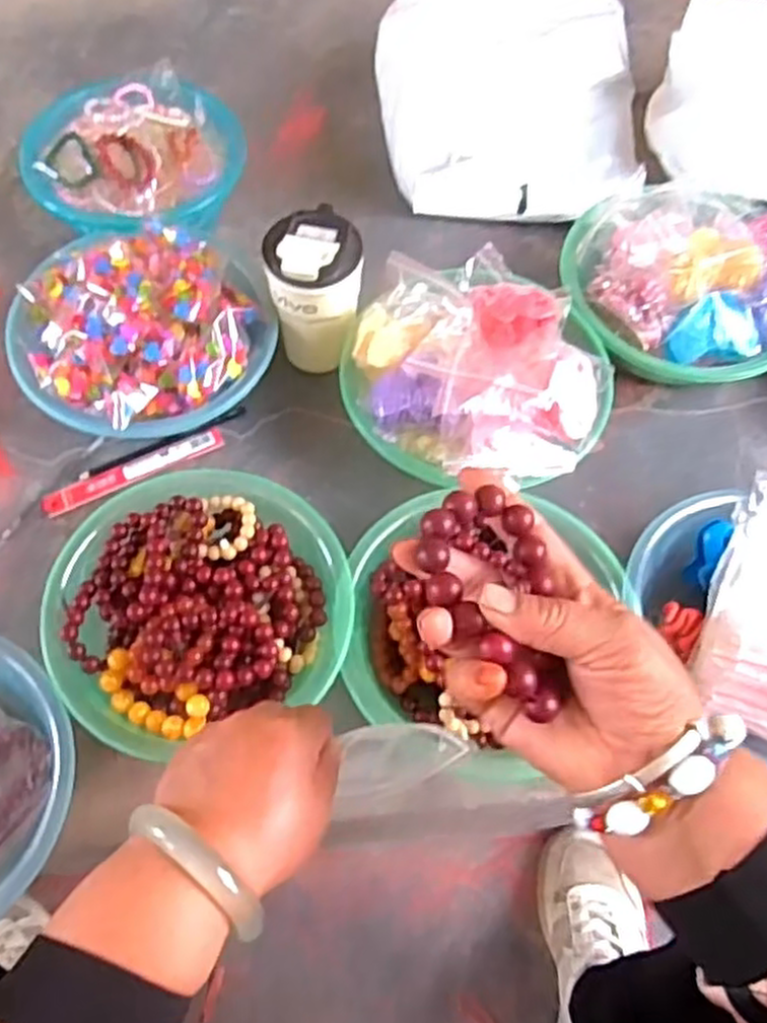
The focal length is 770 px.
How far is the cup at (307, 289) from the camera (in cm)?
72.6
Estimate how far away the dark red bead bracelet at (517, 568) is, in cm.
31.6
